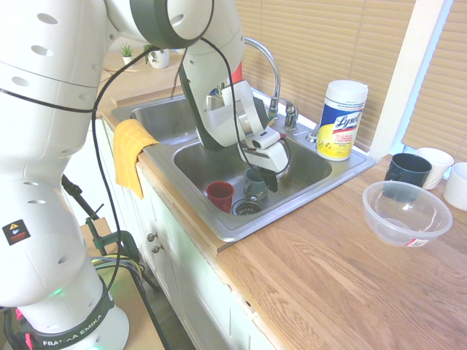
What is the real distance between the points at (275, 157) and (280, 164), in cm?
2.5
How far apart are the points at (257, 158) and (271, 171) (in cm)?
5.8
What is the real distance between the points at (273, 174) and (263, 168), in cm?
3.5
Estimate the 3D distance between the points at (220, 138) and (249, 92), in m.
0.141
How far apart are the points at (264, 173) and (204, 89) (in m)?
0.383
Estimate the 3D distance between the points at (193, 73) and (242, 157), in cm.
42.8
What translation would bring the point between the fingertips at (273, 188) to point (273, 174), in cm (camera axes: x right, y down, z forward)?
-0.8, -4.4, -3.7
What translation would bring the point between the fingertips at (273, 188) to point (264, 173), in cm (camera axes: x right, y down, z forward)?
-3.3, -4.6, -2.8
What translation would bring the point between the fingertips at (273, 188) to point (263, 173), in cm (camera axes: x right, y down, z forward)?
-3.7, -4.8, -2.2
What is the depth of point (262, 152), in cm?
80.8
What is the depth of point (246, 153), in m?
0.885
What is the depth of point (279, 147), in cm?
76.6
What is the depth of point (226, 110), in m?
0.685
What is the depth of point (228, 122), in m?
0.676
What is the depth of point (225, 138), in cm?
69.1
